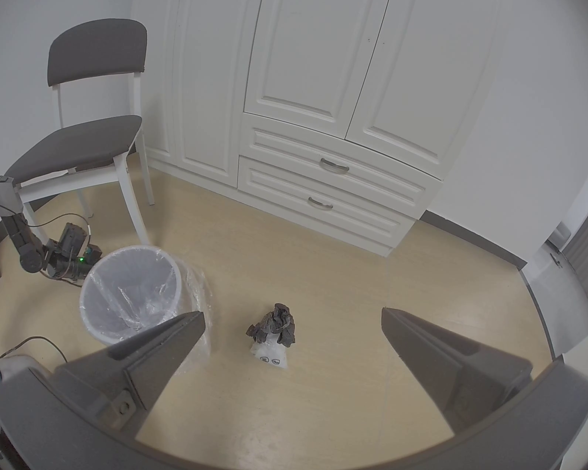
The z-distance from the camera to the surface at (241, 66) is 52.5 cm.
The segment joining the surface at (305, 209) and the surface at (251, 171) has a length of 29.5 cm.
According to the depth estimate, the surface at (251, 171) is 80.7 cm from the camera.
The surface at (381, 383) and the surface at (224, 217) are 88.8 cm apart.
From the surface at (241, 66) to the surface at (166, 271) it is 71.2 cm.
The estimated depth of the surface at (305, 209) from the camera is 85.1 cm.
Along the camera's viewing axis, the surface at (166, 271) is 37.5 cm out.
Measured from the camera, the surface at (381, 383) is 48.4 cm away.
